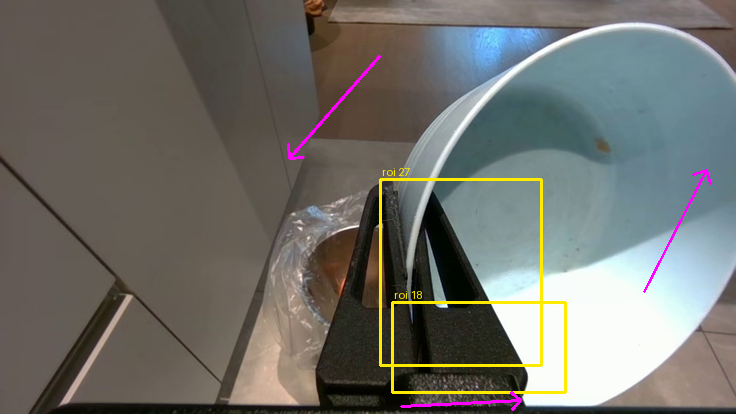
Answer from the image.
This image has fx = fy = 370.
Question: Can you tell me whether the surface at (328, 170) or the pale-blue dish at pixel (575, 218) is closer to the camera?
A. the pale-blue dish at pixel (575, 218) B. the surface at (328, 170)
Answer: A

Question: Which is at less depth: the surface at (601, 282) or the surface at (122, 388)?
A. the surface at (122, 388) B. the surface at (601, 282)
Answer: B

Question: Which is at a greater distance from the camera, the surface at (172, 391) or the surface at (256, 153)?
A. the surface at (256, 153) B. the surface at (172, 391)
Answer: A

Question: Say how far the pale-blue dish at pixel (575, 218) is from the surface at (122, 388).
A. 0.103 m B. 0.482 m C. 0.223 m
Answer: B

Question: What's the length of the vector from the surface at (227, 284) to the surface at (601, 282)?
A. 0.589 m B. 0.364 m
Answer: A

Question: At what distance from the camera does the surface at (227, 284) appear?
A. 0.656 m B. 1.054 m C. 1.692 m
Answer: A

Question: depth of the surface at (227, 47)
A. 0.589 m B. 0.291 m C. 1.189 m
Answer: A

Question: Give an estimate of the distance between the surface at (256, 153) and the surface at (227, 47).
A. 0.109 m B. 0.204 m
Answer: B

